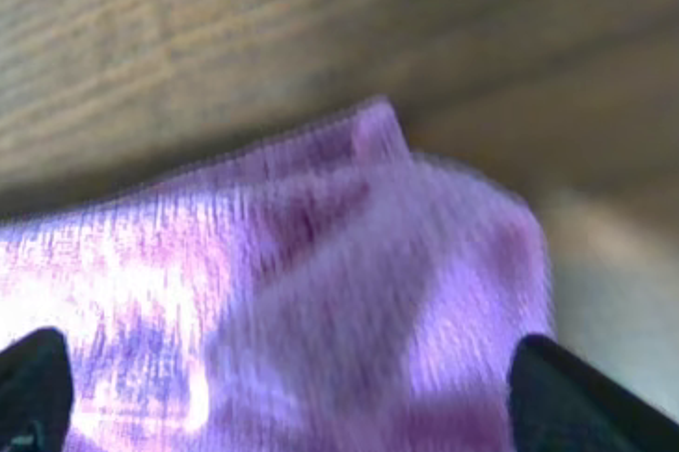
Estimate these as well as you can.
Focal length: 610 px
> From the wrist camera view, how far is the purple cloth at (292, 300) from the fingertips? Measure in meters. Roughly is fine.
approx. 0.04 m
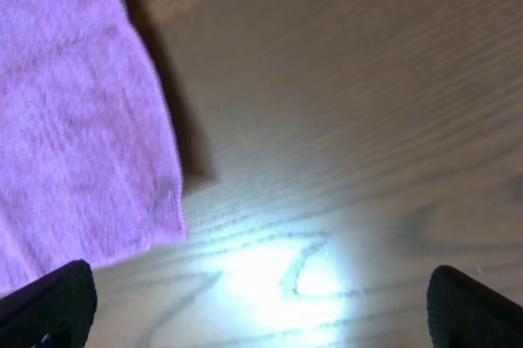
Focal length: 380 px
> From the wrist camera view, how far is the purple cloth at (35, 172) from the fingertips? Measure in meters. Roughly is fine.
approx. 0.26 m
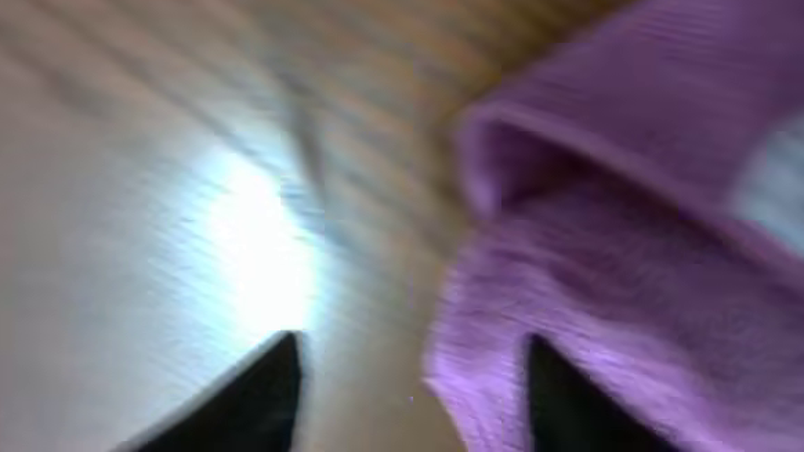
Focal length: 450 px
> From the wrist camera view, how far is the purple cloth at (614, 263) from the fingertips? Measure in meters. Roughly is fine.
approx. 0.06 m
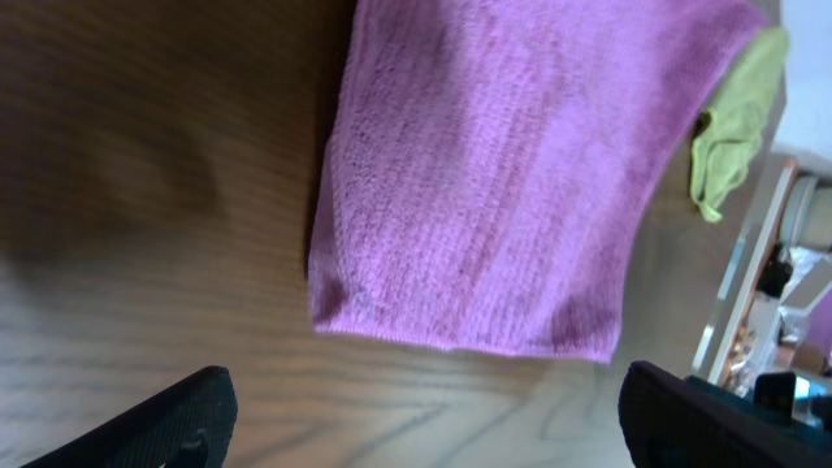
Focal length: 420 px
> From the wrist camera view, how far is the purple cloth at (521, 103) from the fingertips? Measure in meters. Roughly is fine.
approx. 0.17 m
